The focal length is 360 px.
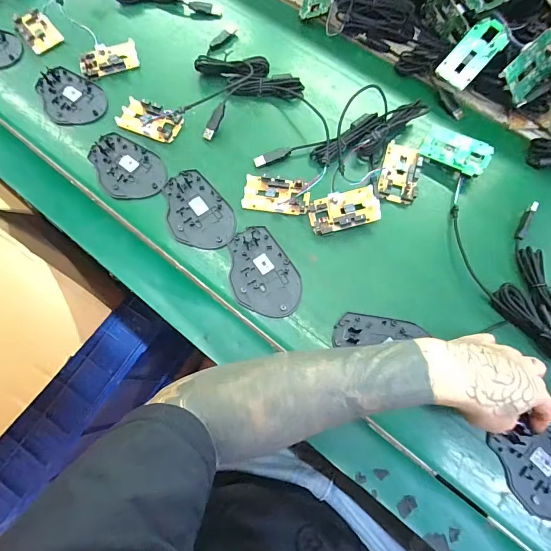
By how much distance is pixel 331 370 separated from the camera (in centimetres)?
29.2

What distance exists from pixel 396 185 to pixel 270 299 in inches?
8.20

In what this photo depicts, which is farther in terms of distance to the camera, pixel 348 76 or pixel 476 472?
pixel 348 76

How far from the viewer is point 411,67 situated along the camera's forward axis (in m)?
0.49

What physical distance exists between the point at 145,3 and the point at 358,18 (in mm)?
321

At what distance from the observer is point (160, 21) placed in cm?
54.2

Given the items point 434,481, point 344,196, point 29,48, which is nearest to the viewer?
point 434,481

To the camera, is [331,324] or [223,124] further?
[223,124]

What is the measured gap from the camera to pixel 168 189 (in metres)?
0.45

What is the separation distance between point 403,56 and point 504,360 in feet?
1.37

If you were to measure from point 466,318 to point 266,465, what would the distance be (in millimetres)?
300

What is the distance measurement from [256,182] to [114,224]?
6.90 inches

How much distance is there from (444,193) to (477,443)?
0.28 meters

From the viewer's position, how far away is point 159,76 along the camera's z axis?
50.9 centimetres

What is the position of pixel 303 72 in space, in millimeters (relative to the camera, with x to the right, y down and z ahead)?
(40, -284, 508)

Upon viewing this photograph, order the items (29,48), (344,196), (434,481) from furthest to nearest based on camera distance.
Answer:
(29,48) > (344,196) > (434,481)

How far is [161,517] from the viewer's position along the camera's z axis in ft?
0.66

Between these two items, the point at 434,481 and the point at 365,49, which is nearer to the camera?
the point at 434,481

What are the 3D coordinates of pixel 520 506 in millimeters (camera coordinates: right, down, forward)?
(229, 217, 340)

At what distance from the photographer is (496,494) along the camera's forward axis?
34.4cm

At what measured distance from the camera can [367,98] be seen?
46.9cm

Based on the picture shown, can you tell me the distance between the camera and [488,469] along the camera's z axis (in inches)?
13.81

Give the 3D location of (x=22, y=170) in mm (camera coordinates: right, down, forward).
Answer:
(-321, -133, 460)
